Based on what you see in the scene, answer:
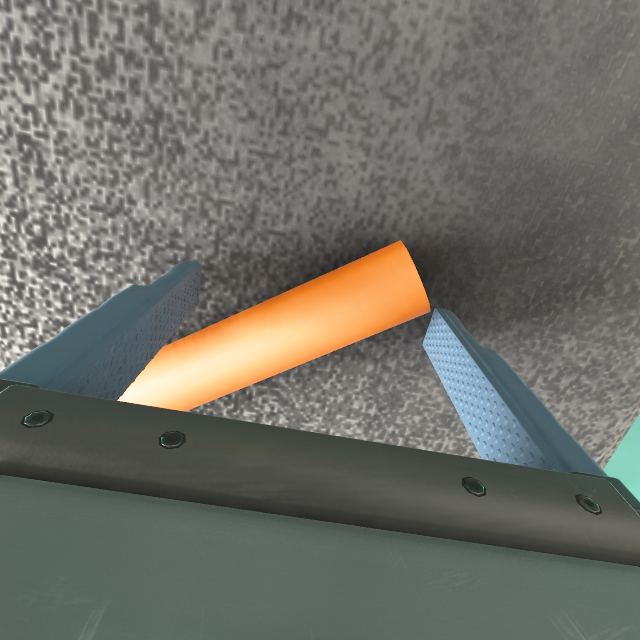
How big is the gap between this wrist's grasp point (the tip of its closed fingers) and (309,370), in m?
0.050

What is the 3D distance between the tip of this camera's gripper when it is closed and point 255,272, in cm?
4.0

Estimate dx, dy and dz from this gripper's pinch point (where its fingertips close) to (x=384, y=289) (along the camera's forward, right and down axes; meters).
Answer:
(-0.033, 0.032, -0.006)

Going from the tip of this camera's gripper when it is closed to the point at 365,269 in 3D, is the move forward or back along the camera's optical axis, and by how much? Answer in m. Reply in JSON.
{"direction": "back", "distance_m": 0.028}

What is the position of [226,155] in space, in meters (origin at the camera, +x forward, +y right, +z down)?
(0.188, -0.047, -0.083)

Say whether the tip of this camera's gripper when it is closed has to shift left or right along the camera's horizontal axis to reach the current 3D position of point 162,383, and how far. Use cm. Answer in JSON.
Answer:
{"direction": "left", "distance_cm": 8.1}

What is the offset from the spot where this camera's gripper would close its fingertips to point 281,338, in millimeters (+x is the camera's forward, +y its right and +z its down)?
(-23, -17, 17)

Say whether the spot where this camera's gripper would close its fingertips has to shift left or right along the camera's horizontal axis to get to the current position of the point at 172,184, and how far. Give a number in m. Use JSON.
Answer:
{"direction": "left", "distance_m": 0.074}

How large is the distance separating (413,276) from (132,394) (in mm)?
158

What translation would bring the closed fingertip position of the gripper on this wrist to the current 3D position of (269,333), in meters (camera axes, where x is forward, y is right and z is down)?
(-0.022, -0.023, 0.015)

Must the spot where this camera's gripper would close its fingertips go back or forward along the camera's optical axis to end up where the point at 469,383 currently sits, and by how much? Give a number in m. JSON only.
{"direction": "back", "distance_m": 0.054}

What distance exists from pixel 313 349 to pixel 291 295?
30 millimetres

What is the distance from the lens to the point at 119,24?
0.167 m

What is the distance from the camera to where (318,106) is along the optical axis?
0.587ft

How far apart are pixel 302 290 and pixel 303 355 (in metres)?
0.033

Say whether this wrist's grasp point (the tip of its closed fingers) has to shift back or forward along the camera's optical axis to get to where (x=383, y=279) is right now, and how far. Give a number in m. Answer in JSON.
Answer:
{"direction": "back", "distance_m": 0.033}

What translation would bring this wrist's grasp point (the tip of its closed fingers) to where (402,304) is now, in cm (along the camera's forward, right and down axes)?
(-3.1, 4.1, 0.1)

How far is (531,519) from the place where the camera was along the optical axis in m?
0.069

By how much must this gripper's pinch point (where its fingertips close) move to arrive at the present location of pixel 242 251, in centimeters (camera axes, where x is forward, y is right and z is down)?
(-0.1, -4.1, -3.0)

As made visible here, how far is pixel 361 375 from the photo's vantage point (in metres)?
0.239
